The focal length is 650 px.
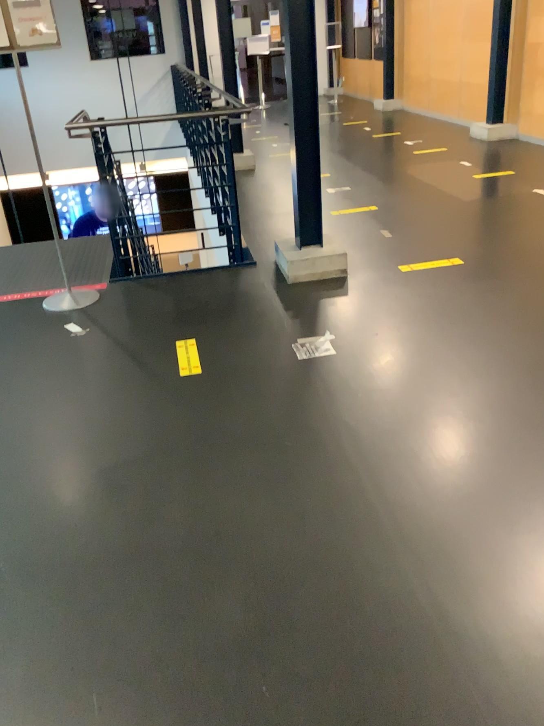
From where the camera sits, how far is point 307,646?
163 centimetres

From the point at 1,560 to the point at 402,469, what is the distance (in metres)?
1.33

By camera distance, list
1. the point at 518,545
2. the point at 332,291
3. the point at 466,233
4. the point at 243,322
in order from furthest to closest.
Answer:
the point at 466,233 → the point at 332,291 → the point at 243,322 → the point at 518,545

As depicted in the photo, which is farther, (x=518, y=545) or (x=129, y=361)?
(x=129, y=361)

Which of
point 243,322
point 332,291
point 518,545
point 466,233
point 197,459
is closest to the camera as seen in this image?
point 518,545

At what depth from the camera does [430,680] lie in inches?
60.0

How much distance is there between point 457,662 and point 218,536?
0.78 meters

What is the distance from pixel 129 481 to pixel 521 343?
6.20ft

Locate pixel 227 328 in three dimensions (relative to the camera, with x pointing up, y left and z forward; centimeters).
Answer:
(19, 23, 345)

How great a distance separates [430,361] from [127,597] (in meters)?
1.71

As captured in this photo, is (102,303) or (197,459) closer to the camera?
(197,459)

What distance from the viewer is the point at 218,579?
1.86 meters

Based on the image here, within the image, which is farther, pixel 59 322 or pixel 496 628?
pixel 59 322

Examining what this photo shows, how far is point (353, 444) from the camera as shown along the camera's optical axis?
2.40 meters

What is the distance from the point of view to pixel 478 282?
12.4ft

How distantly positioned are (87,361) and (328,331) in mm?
1222

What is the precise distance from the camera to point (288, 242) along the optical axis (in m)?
4.59

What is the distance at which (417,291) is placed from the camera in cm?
373

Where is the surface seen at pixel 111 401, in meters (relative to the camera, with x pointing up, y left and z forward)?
(-0.17, 0.70, 2.83)

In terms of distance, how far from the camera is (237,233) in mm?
4450

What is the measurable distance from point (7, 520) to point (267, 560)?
35.8 inches

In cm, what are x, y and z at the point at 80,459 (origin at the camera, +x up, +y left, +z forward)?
(-37, 72, 245)

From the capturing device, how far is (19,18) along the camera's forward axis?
134 inches
